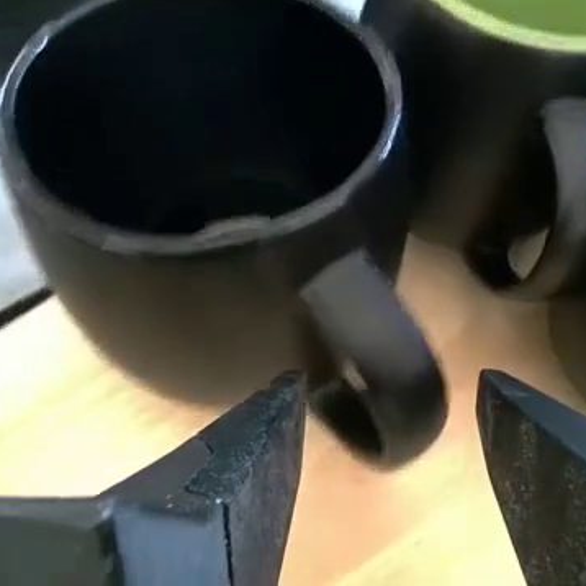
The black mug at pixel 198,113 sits 4.0 inches from the gripper's fingertips.
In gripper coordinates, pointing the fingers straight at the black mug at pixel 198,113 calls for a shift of 2.1 inches left and 2.1 inches up.
